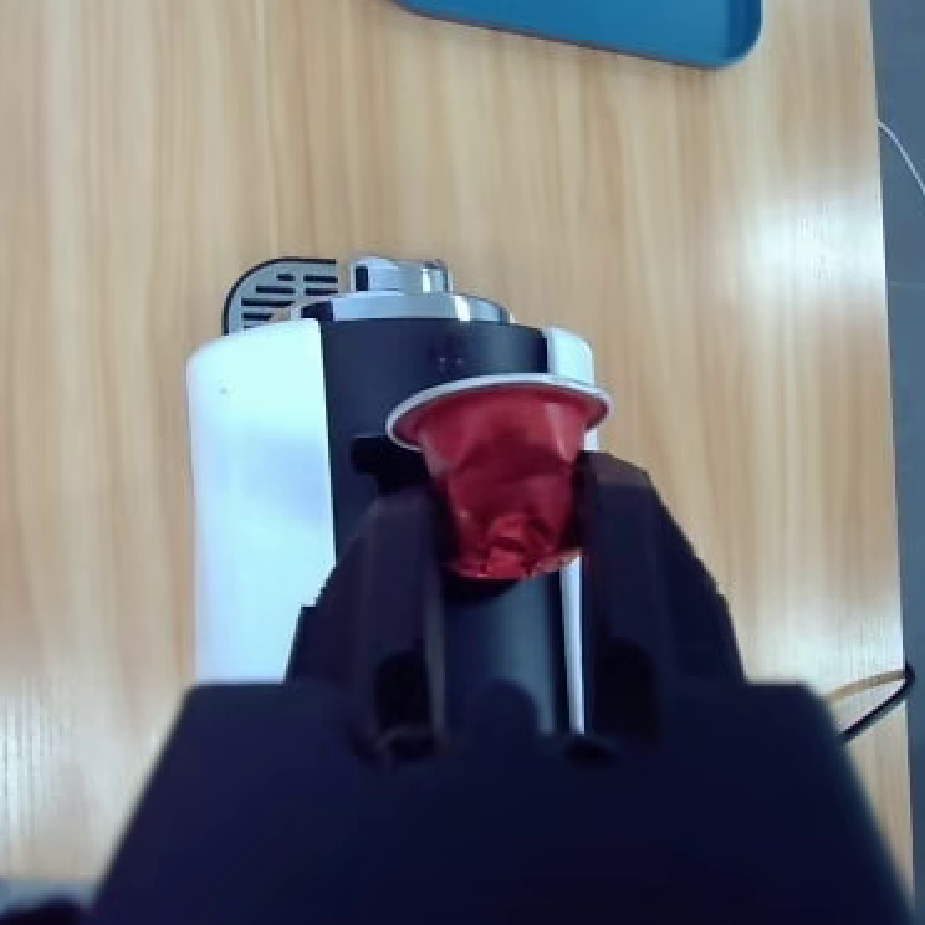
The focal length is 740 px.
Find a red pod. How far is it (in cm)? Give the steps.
Pixel: (503, 438)
Edge pixels: (498, 376), (498, 578)
Apparent size = 578 − 376 = 202 px
Actual size ≈ 3.2 cm
Distance from the camera = focal length × actual size / apparent size = 740 × 3.2 / 202 = 11.7 cm
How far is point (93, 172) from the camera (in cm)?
32.3
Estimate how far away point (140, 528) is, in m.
0.329
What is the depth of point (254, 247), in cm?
34.7
